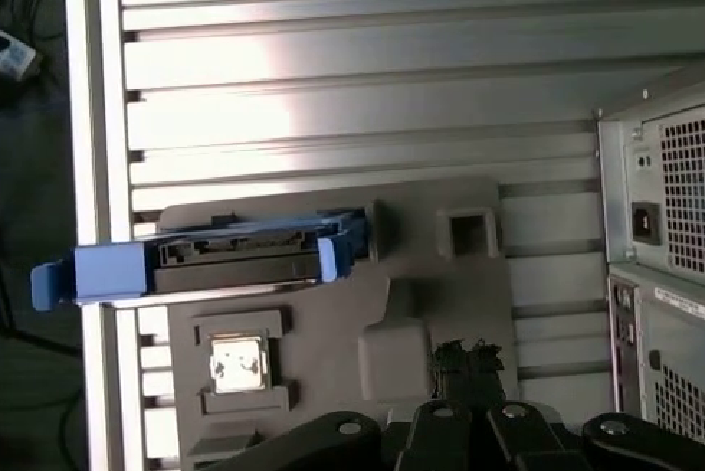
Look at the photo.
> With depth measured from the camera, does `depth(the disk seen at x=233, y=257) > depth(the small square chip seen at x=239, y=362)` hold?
no
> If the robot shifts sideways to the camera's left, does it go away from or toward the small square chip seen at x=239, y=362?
toward
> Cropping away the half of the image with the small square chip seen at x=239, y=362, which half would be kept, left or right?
right
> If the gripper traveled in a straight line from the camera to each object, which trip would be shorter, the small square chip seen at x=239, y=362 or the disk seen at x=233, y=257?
the disk
